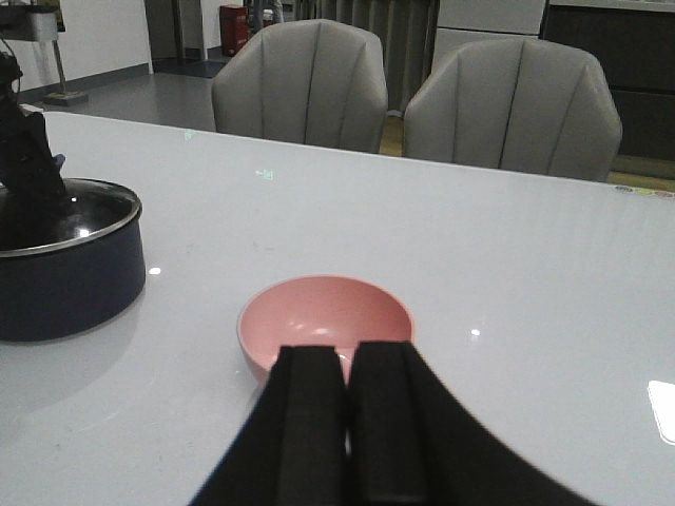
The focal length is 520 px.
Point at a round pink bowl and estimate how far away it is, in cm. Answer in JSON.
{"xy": [339, 311], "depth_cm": 45.2}
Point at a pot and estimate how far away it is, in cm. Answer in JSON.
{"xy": [71, 264], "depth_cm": 42.3}
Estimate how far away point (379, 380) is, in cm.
10.2
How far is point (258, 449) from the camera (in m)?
0.078
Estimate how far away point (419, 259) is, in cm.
59.9
